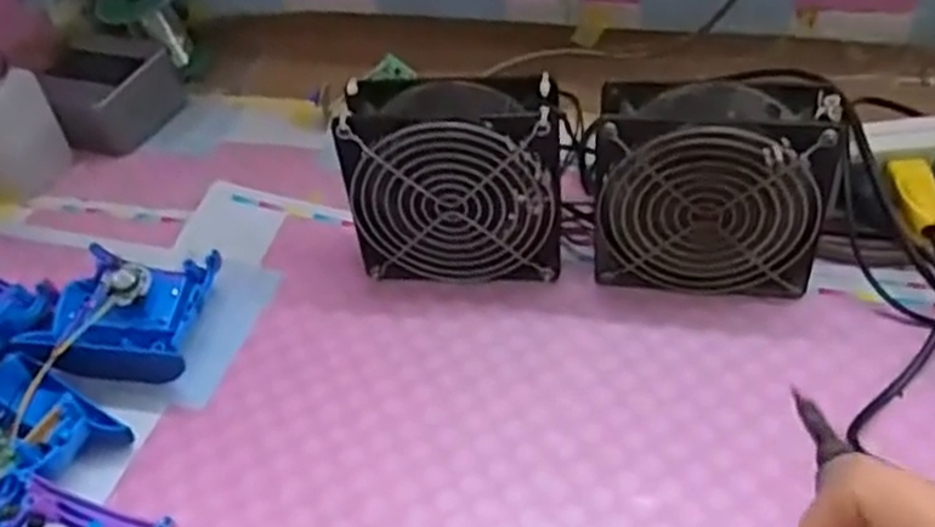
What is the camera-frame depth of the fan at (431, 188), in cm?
49.5
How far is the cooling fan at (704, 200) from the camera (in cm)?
47.3
